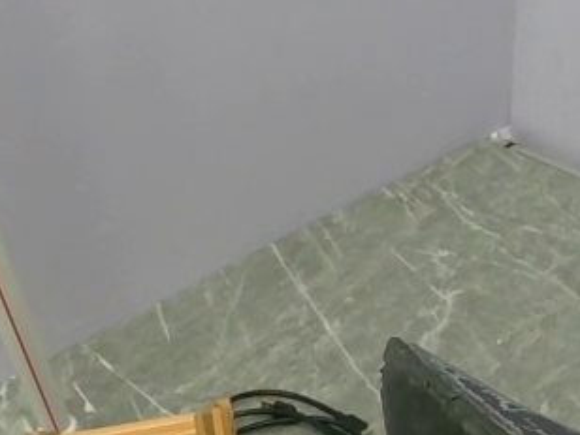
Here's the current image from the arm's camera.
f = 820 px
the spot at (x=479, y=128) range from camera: 1.061 m
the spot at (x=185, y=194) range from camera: 0.827 m
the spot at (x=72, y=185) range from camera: 0.745 m
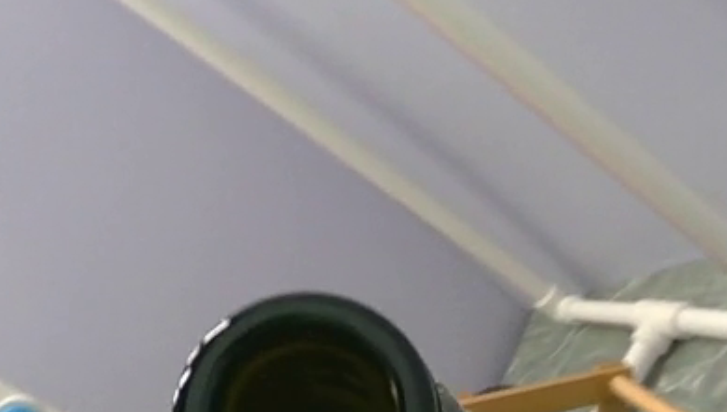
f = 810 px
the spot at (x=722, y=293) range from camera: 0.740 m
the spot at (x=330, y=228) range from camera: 0.980 m
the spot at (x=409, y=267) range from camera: 1.011 m
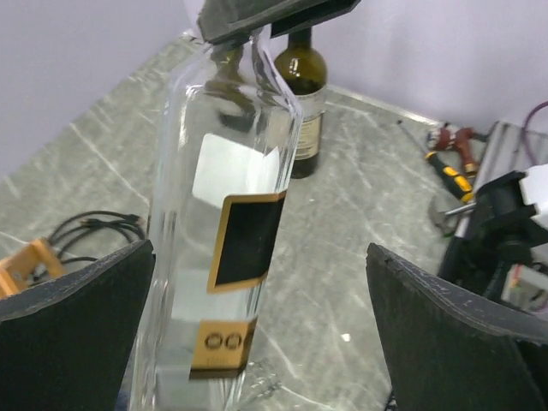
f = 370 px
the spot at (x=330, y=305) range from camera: 0.498 m
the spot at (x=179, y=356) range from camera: 0.190 m
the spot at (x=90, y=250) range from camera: 0.558 m
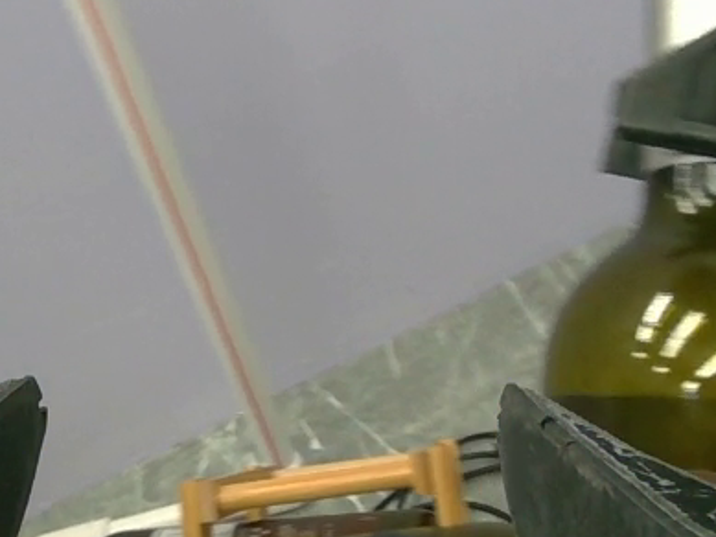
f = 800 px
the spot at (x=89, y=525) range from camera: 0.659 m
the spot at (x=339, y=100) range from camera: 0.707 m
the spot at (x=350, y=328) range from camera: 0.808 m
